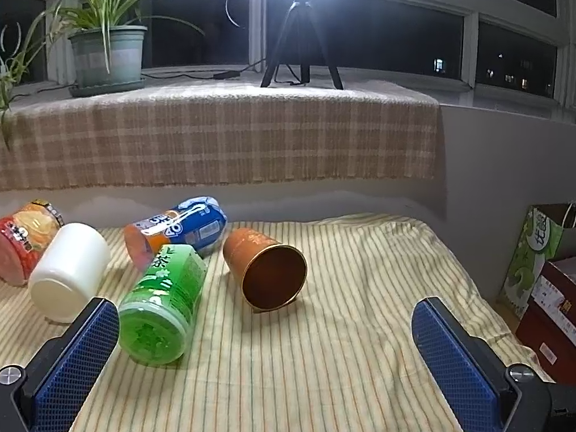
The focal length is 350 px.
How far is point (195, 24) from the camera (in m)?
1.090
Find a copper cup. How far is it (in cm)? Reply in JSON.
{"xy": [271, 271], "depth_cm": 36.2}
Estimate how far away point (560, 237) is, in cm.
48.7
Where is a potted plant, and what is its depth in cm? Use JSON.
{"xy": [101, 20], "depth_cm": 44.9}
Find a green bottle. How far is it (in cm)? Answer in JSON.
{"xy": [157, 312], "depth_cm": 24.5}
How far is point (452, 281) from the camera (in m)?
0.367
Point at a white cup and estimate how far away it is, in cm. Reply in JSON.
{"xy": [66, 276], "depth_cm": 27.9}
